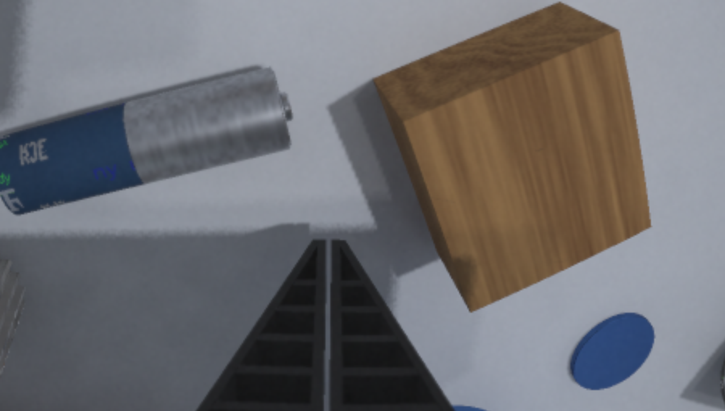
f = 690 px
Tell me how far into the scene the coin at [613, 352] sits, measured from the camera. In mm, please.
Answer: 169
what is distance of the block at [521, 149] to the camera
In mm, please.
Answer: 111
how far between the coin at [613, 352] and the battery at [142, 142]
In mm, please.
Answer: 128
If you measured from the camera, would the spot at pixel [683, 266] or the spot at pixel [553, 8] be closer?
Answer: spot at pixel [553, 8]
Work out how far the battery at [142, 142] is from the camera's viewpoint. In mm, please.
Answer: 105
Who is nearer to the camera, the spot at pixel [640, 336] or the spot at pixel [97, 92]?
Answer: spot at pixel [97, 92]
